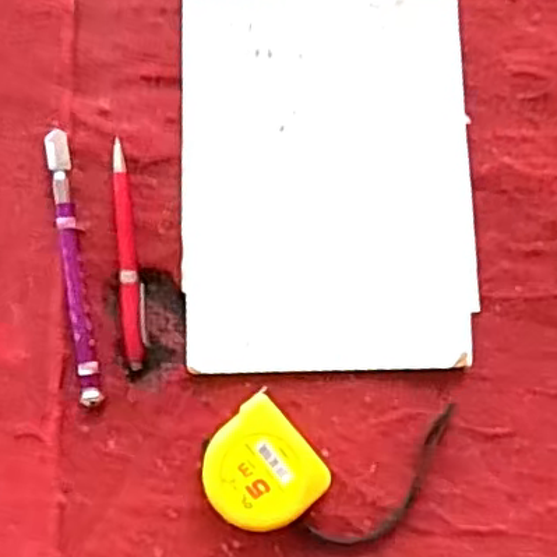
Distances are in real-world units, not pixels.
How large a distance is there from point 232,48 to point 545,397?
29.8 centimetres

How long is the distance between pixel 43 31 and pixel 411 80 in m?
0.24

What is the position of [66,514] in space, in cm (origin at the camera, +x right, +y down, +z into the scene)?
(-12.9, 14.3, 48.1)

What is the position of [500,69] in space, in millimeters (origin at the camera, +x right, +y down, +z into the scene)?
(145, -136, 526)

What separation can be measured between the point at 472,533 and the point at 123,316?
25.4cm

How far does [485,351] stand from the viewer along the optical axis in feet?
1.66

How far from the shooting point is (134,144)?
506mm

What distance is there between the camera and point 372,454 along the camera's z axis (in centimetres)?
49.3

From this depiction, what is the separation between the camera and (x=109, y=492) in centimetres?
48.3

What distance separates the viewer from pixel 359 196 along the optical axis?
0.51 metres

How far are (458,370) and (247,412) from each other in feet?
0.45

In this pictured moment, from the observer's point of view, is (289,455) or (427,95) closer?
(289,455)

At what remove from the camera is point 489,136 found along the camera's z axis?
20.41 inches

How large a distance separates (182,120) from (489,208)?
0.20 metres

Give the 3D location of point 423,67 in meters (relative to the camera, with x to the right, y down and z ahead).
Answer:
(0.094, -0.137, 0.524)

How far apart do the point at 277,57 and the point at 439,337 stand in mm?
205

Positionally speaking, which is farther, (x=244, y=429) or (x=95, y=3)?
(x=95, y=3)

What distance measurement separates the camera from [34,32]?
51.3cm

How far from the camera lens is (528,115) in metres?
0.52

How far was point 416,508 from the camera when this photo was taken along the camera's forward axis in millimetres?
490
